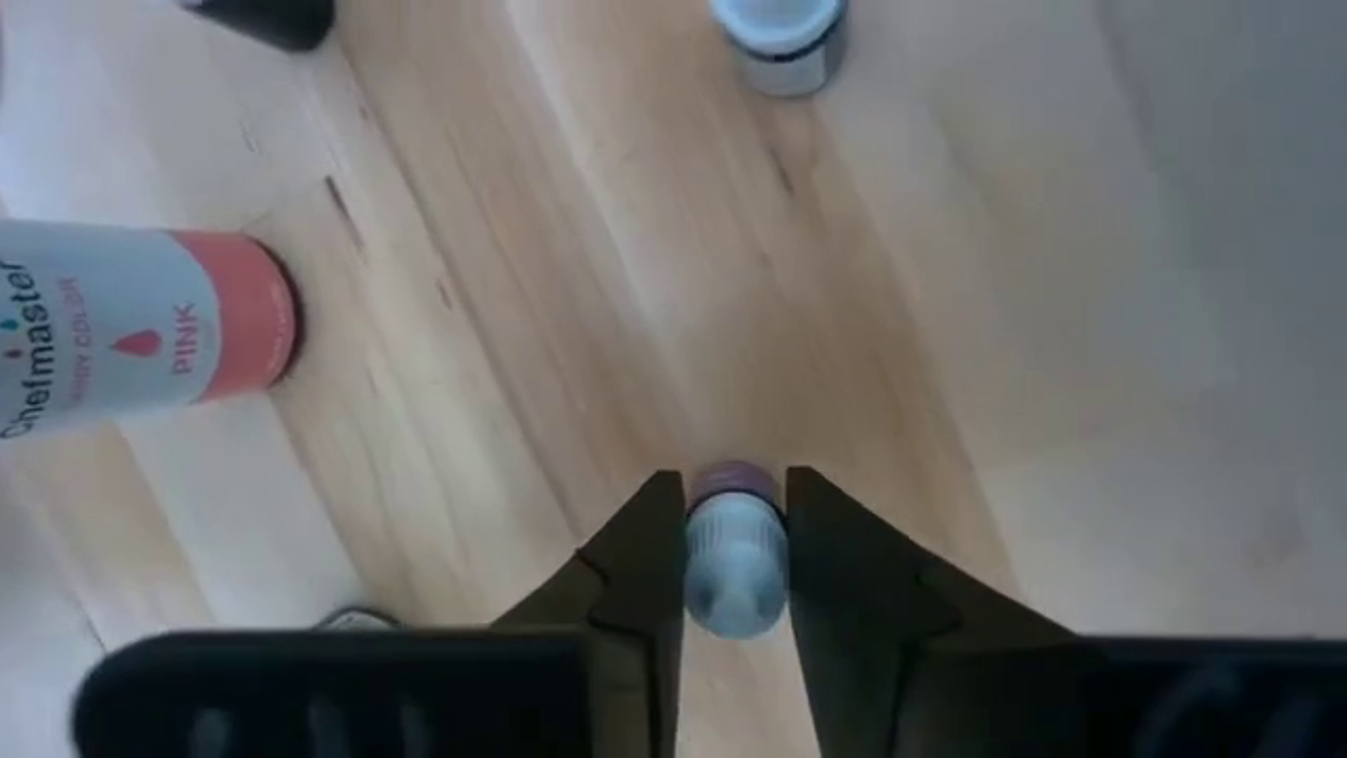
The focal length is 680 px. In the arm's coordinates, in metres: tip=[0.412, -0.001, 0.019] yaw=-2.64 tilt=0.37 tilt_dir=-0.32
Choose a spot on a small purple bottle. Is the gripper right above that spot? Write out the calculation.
Small purple bottle: at (735, 567)
Spot straight below the gripper: (742, 504)
Error right in the image ≈ 0.004 m
Error up in the image ≈ -0.002 m
Image right, in the arm's axes = (cos(yaw), sin(yaw)) = (cos(-2.64), sin(-2.64)) = (-0.877, -0.481)
Image up, in the arm's axes = (-sin(yaw), cos(yaw)) = (0.481, -0.877)
Move = error right · image right + error up · image up = 0.004 · (-0.877, -0.481) + (-0.002) · (0.481, -0.877) = (-0.004, 0.000) m
Goal = tip + move = (0.412, -0.001) + (-0.004, 0.000) = (0.408, -0.001) m
Length of the move = √((-0.004)² + 0.000²) = 0.004 m
Lined up (within 0.02 m)? 0.004 < 0.02, so yes
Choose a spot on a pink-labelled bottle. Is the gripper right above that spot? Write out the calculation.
Pink-labelled bottle: at (148, 340)
Spot straight below the gripper: (742, 504)
Error right in the image ≈ -0.096 m
Error up in the image ≈ 0.027 m
Image right, in the arm's axes = (cos(yaw), sin(yaw)) = (cos(-2.64), sin(-2.64)) = (-0.877, -0.481)
Image up, in the arm's axes = (-sin(yaw), cos(yaw)) = (0.481, -0.877)
Move = error right · image right + error up · image up = -0.096 · (-0.877, -0.481) + 0.027 · (0.481, -0.877) = (0.097, 0.022) m
Goal = tip + move = (0.412, -0.001) + (0.097, 0.022) = (0.509, 0.021) m
Length of the move = √(0.097² + 0.022²) = 0.099 m
Lined up (within 0.02 m)? 0.099 ≥ 0.02, so no
